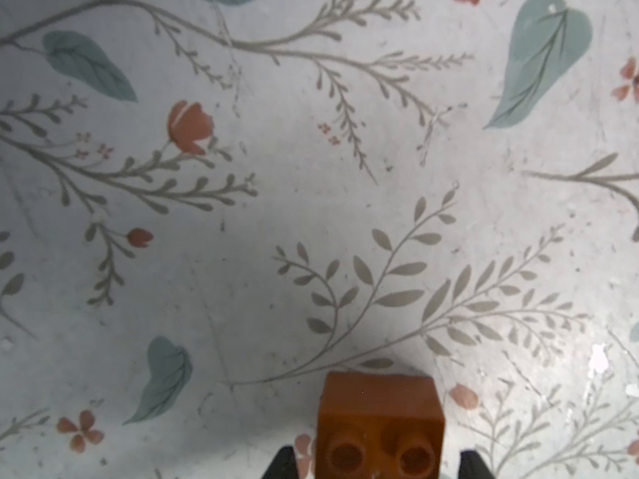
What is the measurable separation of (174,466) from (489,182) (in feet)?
0.392

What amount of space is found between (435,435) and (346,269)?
4.5 cm

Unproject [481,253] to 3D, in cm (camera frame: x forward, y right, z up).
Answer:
(9.7, 4.5, -0.4)

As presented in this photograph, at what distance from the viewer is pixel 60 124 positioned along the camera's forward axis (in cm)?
10.8

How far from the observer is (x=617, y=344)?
0.095 meters

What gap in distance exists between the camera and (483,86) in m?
0.092

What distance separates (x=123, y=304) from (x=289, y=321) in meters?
0.045

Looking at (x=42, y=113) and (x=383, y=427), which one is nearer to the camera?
(x=383, y=427)

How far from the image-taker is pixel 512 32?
0.291 feet

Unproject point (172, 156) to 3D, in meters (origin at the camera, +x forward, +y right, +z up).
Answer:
(0.106, -0.036, 0.019)

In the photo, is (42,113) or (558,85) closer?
(558,85)

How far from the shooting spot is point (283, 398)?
0.111m

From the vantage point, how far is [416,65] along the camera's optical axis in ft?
0.306

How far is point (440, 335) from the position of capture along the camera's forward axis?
0.102 metres

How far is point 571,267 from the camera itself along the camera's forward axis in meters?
0.094

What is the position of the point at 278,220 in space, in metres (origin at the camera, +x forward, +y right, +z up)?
(0.104, -0.010, 0.004)

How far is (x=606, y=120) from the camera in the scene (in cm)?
8.8

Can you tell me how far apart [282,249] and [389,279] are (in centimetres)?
3.0

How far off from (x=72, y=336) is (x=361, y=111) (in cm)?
9.8

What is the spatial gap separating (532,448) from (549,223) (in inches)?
2.57
